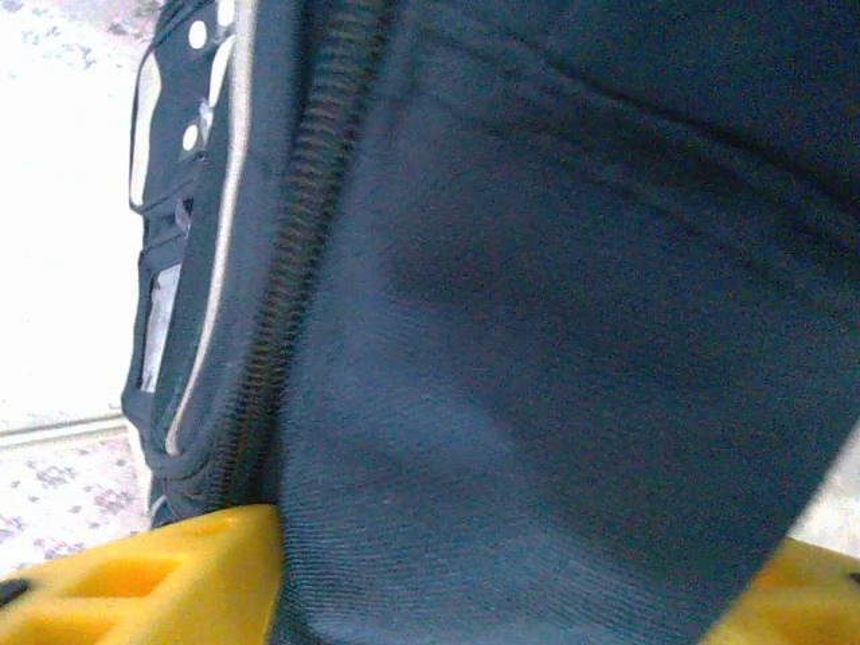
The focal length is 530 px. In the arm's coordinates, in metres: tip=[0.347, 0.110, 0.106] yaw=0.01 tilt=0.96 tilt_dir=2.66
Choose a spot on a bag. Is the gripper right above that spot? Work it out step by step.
Bag: at (538, 336)
Where the gripper would land: (437, 521)
Offset right in the picture ≈ 0.027 m
Offset up in the picture ≈ 0.035 m
Picture right, in the arm's axes = (cos(yaw), sin(yaw)) = (cos(0.01), sin(0.01)) = (1.000, 0.010)
Picture up, in the arm's axes = (-sin(yaw), cos(yaw)) = (-0.010, 1.000)
Move = offset right × picture right + offset up × picture up = 0.027 × (1.000, 0.010) + 0.035 × (-0.010, 1.000) = (0.027, 0.035) m
Target = tip + move = (0.347, 0.110) + (0.027, 0.035) = (0.374, 0.145) m
Distance to move = √(0.027² + 0.035²) = 0.044 m
Lined up (within 0.02 m)? 0.044 ≥ 0.02, so no
